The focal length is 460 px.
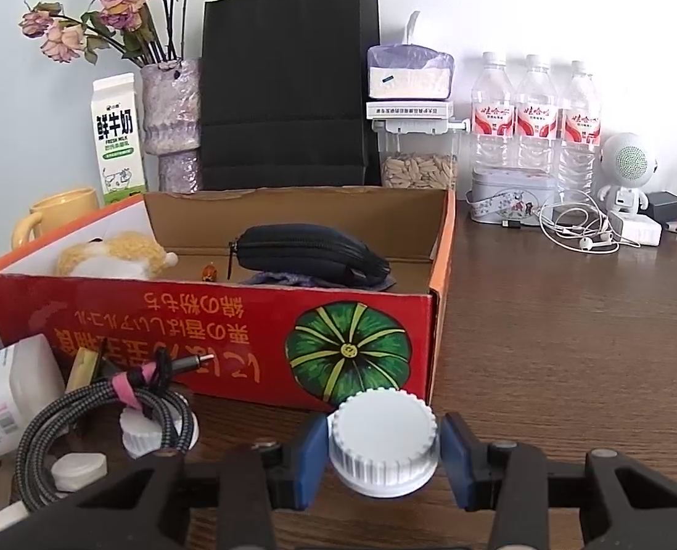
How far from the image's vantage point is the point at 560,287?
35.8 cm

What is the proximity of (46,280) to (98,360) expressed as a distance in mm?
70

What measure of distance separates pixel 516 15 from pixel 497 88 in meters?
0.125

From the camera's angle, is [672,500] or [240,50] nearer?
[672,500]

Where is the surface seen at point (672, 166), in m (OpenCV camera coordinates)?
(0.502, -0.181, 0.552)

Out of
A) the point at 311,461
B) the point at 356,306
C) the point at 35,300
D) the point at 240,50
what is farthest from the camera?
the point at 240,50

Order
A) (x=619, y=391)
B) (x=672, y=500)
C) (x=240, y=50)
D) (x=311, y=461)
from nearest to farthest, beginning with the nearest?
(x=672, y=500), (x=311, y=461), (x=619, y=391), (x=240, y=50)

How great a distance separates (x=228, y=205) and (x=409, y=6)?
420 millimetres

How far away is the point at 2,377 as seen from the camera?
187mm

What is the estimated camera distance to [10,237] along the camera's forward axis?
105.2 cm

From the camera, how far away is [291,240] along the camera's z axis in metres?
0.255

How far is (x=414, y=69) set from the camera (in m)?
0.511

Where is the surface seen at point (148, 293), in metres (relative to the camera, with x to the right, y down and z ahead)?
(-0.098, 0.008, 0.222)

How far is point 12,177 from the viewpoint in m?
0.972

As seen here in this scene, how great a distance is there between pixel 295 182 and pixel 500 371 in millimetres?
448

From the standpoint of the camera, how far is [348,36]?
1.752 feet

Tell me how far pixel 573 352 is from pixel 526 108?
1.391 ft

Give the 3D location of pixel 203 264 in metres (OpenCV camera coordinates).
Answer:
(-0.135, -0.012, 0.446)

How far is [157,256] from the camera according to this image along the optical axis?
37.4 centimetres

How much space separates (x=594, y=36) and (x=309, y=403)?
2.104 feet

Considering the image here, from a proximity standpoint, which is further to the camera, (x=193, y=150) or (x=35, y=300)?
(x=193, y=150)

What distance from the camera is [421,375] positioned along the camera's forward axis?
7.95 inches
